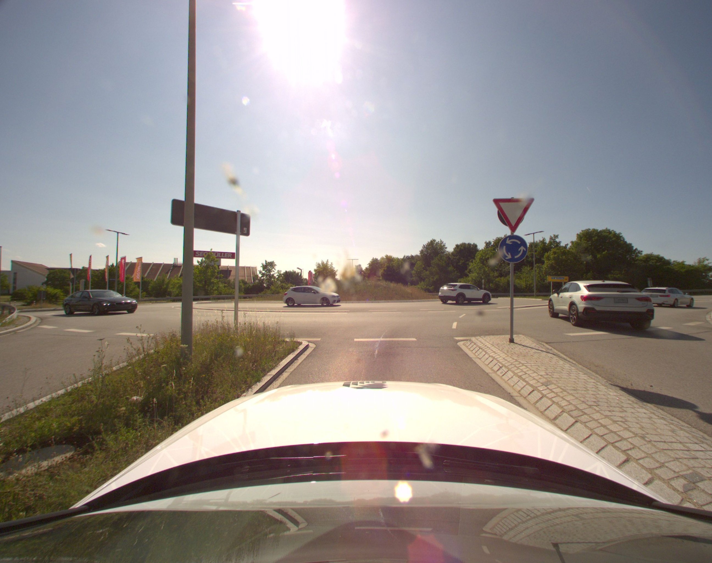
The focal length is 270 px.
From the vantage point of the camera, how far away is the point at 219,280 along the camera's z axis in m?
50.8

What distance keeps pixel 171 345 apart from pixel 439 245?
74.4 m

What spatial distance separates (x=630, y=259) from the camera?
164 feet

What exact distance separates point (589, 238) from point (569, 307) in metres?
59.9

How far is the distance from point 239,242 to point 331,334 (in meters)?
3.45

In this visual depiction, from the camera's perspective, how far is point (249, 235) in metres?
6.09

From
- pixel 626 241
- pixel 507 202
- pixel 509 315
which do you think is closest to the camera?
pixel 507 202

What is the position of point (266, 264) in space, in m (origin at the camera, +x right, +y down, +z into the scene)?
(-23.33, -3.83, 65.67)

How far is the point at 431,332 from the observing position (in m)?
7.89

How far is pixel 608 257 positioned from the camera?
50015mm

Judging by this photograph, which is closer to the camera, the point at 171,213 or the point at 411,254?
the point at 171,213

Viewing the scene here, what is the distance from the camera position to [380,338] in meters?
6.86

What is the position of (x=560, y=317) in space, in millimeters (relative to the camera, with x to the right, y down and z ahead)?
(8391, 1569, 11227)

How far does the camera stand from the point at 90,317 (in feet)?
45.2

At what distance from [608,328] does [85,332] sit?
55.5 feet

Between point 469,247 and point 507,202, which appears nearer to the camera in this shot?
point 507,202

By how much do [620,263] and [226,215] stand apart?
6717cm

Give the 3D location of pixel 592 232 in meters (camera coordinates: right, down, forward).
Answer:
(47.00, -9.45, 54.21)

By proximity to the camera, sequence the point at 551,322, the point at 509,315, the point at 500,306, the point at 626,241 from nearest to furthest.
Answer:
1. the point at 551,322
2. the point at 509,315
3. the point at 500,306
4. the point at 626,241

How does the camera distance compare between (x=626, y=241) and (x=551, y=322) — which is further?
(x=626, y=241)

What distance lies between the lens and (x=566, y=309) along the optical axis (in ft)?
32.2

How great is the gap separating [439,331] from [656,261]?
78.7m

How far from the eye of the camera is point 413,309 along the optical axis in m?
14.9
